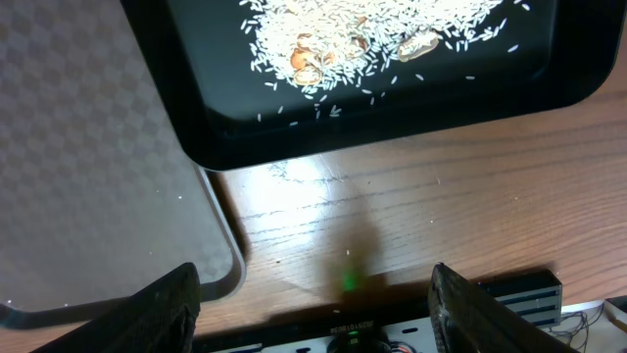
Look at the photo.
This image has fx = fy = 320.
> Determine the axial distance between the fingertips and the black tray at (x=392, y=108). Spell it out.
sixteen centimetres
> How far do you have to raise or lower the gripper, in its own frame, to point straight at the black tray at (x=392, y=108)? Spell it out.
up by two centimetres
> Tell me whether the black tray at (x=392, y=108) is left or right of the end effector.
right
